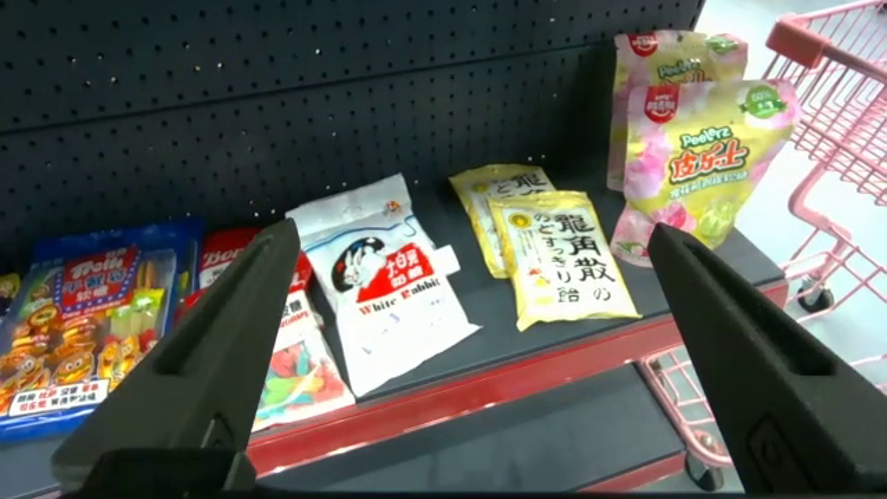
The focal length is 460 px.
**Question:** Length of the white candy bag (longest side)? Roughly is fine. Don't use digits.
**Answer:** Two hundred seven millimetres.

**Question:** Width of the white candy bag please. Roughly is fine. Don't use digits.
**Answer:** One hundred twenty-three millimetres.

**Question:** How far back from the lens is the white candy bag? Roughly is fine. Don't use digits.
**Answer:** Four hundred eighty-five millimetres.

